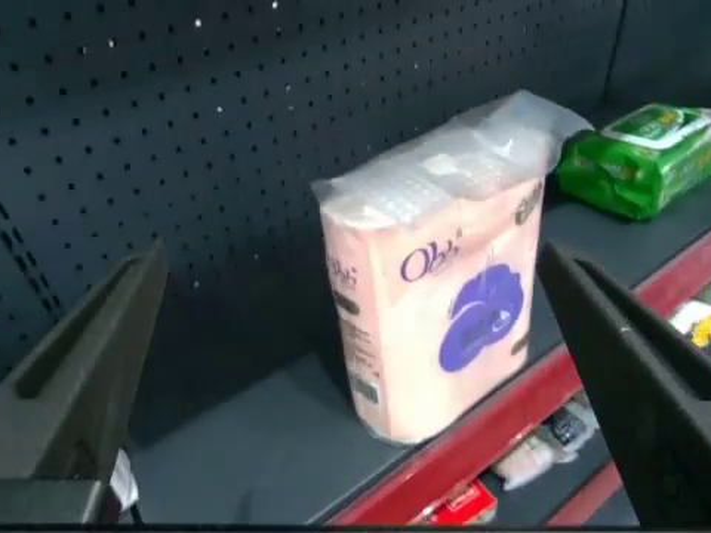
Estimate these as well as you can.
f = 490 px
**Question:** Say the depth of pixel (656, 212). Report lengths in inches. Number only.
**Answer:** 22.3

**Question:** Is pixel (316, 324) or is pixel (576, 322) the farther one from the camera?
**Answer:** pixel (316, 324)

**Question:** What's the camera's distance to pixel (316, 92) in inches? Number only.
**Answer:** 21.2

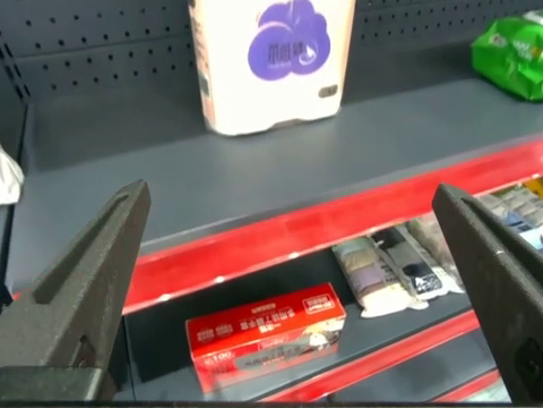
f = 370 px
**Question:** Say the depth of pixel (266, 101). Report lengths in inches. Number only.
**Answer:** 15.0

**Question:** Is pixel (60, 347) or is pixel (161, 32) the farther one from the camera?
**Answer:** pixel (161, 32)

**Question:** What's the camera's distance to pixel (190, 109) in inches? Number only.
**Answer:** 17.7

